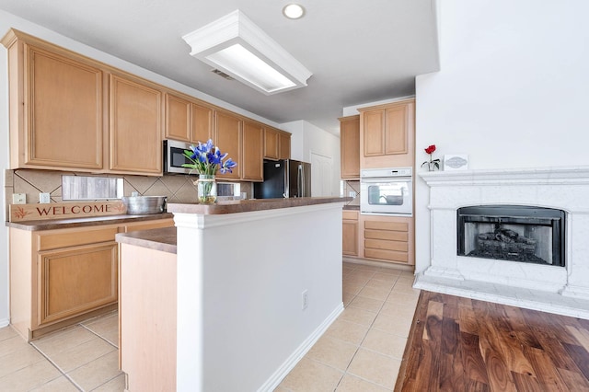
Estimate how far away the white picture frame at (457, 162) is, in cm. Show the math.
Edges: (443, 162), (468, 161)
Physical size ≈ 30.9 cm
Size in the image = √((468 - 443)² + (162 - 161)²) = 25 px
Focal length ≈ 260 px
Depth = focal length · physical size / size in the image = 260 · 30.9 / 25 = 321.4 cm
